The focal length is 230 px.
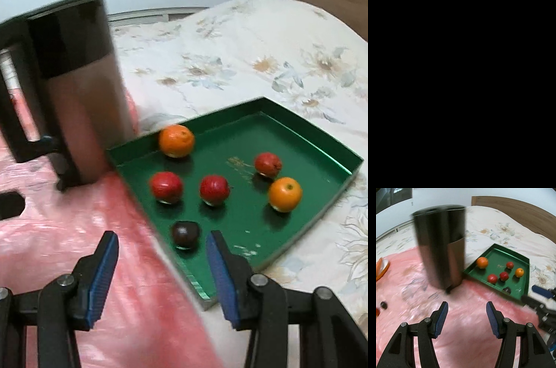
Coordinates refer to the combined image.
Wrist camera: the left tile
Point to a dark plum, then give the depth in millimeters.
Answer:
(185, 233), 206 millimeters

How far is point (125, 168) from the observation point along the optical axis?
11.81 inches

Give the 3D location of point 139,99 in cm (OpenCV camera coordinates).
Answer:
(-8.7, -16.8, 43.2)

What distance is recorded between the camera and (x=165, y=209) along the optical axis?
0.253m

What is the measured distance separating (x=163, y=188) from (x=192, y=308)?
125mm

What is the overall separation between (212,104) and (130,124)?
6.89 inches

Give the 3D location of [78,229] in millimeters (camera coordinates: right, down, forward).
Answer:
(-111, 49, 221)

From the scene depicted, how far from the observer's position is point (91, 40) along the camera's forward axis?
18.8 cm

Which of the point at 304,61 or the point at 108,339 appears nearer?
the point at 108,339

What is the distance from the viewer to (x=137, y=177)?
11.36 inches

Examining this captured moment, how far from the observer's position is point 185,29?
35.04 inches

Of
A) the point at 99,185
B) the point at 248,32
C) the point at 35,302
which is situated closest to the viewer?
the point at 35,302

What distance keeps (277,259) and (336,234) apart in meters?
0.088

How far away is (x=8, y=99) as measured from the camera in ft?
0.493

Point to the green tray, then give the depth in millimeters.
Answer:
(352, 165), 281 millimeters

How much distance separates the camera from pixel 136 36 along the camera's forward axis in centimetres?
93.0

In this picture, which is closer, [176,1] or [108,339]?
[108,339]

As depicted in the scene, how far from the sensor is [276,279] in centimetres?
18.9

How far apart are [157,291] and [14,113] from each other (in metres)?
0.203
